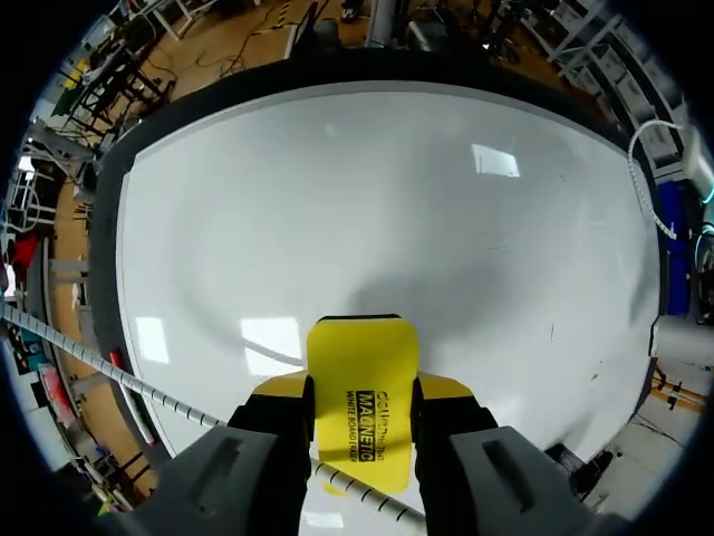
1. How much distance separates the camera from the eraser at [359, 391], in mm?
90
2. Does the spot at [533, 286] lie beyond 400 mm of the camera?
no
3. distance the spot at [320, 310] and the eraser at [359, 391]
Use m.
0.081
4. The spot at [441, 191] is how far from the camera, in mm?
162
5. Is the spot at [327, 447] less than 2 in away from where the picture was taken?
no
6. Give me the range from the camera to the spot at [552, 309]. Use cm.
16.4
